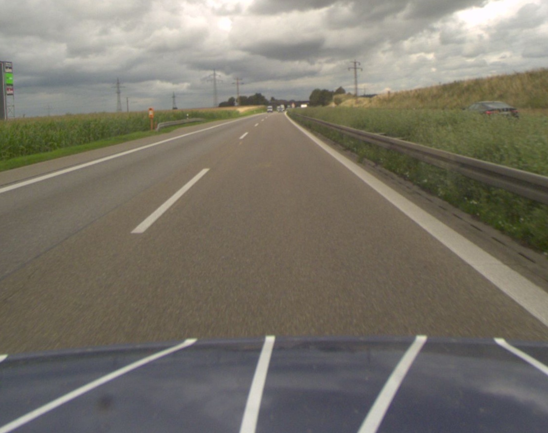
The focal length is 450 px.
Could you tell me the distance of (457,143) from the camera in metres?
7.70

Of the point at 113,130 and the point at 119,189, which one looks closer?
the point at 119,189

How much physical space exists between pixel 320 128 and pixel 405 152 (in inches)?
690

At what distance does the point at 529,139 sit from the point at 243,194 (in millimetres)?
5003

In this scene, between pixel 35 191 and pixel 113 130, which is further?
pixel 113 130

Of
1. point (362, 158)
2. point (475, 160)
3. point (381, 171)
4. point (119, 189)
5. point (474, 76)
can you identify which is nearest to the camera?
point (475, 160)

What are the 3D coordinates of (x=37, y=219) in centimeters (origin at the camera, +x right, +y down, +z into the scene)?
(-381, 1, 738)

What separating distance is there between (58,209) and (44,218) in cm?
64

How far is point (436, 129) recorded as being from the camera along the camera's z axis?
10.1 m

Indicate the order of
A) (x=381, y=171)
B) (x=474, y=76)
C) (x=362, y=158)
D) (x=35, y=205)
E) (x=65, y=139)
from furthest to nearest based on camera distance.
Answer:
(x=474, y=76) > (x=65, y=139) > (x=362, y=158) > (x=381, y=171) > (x=35, y=205)

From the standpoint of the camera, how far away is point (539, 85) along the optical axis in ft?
137

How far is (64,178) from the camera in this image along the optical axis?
11.6m

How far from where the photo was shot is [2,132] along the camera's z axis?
21890 millimetres

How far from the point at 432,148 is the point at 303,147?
31.7 feet

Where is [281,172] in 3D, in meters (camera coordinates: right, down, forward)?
(0.18, -1.15, 11.46)

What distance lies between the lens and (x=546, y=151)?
5670 millimetres

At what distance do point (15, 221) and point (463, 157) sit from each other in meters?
7.36

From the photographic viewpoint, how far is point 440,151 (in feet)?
25.4

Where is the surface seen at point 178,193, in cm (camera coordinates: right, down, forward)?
(-192, -50, 915)

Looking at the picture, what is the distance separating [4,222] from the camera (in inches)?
282

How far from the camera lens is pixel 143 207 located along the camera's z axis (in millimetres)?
7934

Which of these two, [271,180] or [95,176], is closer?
[271,180]

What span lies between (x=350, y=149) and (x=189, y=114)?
50027 mm
